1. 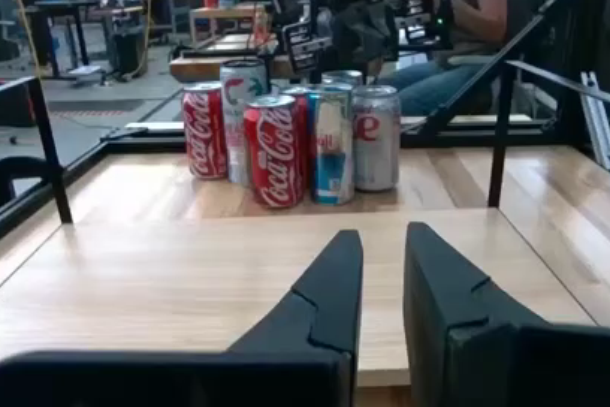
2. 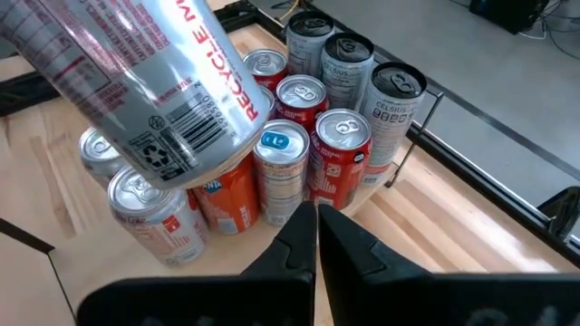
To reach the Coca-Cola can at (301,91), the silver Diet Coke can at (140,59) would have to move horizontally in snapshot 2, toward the right.
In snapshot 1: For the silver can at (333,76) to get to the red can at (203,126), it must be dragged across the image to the left.
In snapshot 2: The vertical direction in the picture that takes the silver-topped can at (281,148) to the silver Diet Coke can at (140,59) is up.
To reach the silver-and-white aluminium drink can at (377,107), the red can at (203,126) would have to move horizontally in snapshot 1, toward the right.
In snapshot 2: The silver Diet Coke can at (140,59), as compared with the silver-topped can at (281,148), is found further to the left in the image.
